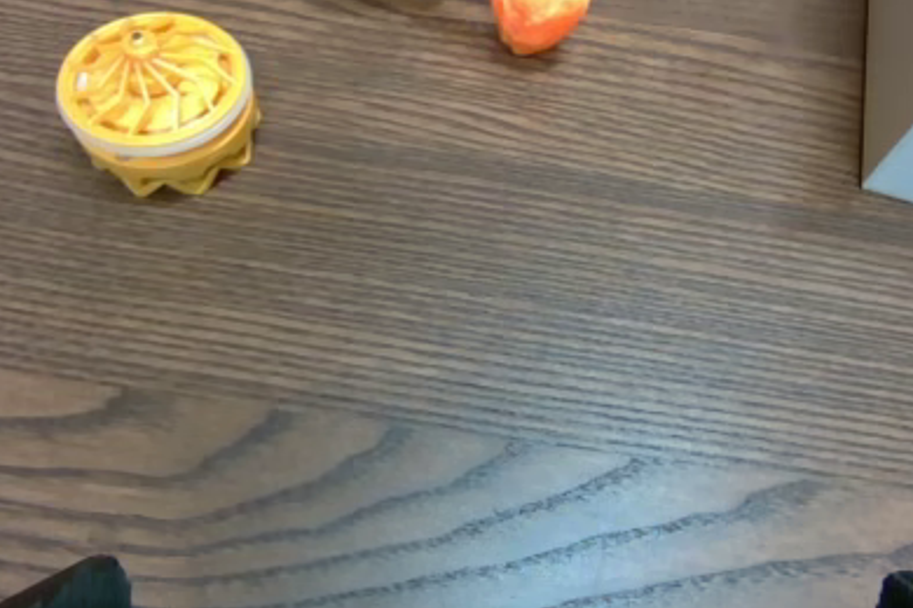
**You're looking through the wrist camera. How would you move to aim straight at the round yellow toy at 158,104?
a) left by 9 cm, down by 4 cm b) right by 9 cm, down by 4 cm c) right by 9 cm, up by 4 cm d) left by 9 cm, up by 4 cm**
d)

**Along the approach axis only, how far from the fingertips to the round yellow toy at 158,104?
a) 35 cm b) 14 cm c) 9 cm d) 22 cm**
b)

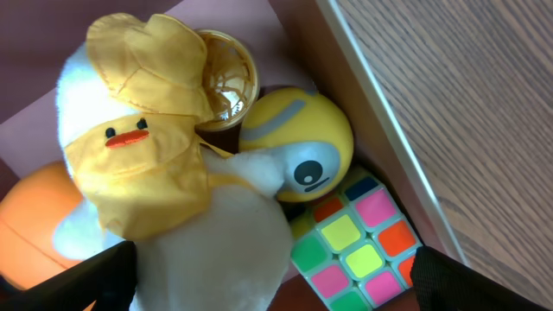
**You're looking through the wrist camera. How would you move to aim straight at the orange toy at 45,197?
a) left by 10 cm, up by 0 cm b) right by 10 cm, up by 0 cm**
a)

**Along the approach axis only, how far from the fingertips to the orange toy at 45,197?
a) 2 cm b) 3 cm**
b)

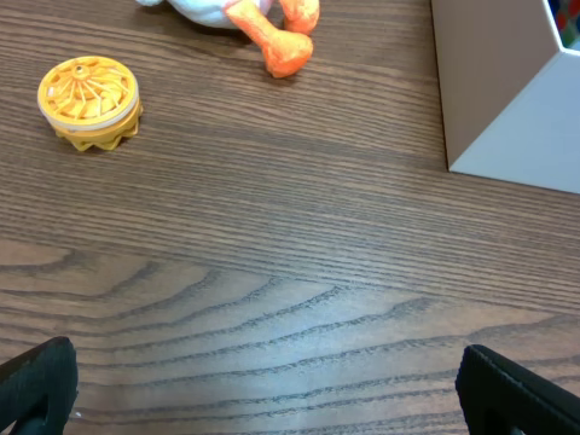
**You're looking through the wrist camera. How would you move to aim straight at the round yellow toy?
a) left by 9 cm, up by 4 cm b) right by 9 cm, up by 4 cm c) right by 9 cm, down by 4 cm d) left by 9 cm, down by 4 cm**
a)

**Along the approach axis only, how far from the fingertips to the round yellow toy?
a) 14 cm b) 6 cm**
a)

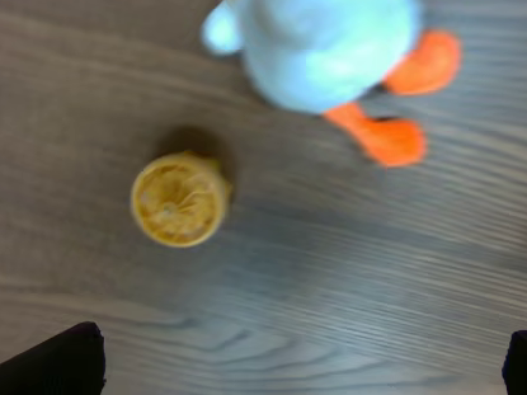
**Along the approach axis only, how far from the fingertips to the round yellow toy?
a) 27 cm b) 13 cm**
b)

